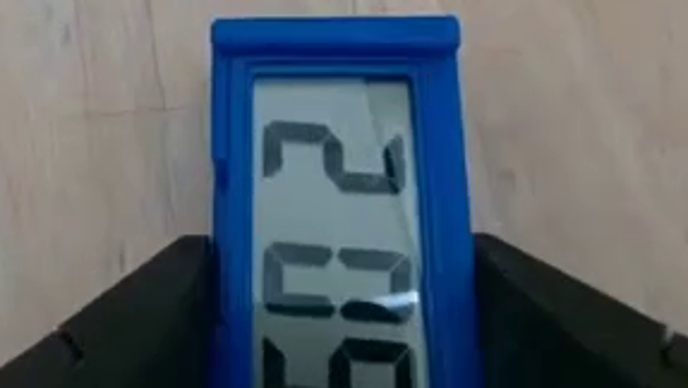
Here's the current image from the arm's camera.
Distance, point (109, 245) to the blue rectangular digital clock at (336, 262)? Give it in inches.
1.4 inches
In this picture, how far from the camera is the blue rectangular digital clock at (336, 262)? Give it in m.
0.100 meters
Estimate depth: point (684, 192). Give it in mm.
122 millimeters
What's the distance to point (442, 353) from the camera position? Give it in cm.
9.8 centimeters
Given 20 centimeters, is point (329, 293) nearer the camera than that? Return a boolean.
true
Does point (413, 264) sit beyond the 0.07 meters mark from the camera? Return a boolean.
true
